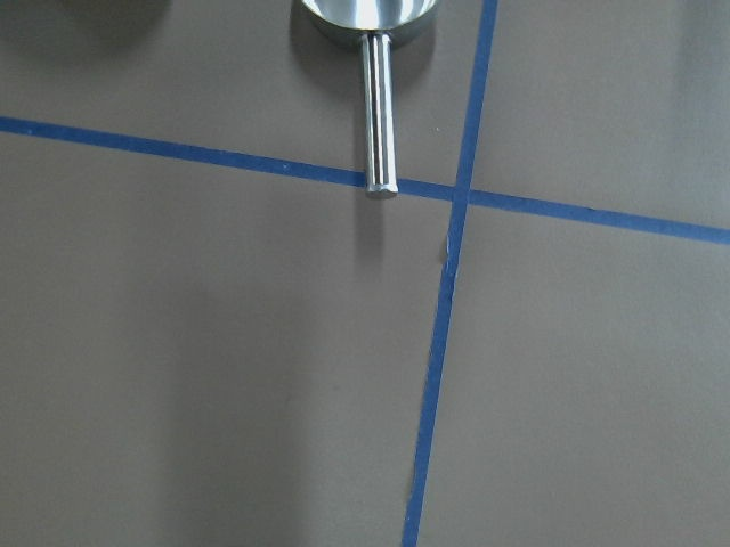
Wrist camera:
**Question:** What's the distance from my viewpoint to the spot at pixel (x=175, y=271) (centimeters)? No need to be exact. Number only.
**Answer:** 35

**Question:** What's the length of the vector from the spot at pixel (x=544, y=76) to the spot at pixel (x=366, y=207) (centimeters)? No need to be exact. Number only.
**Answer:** 15

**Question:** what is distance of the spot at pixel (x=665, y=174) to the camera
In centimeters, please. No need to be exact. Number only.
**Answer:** 35

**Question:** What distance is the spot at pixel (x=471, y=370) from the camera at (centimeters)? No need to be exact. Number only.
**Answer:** 35

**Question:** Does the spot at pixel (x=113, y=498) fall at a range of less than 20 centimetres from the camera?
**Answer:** No.

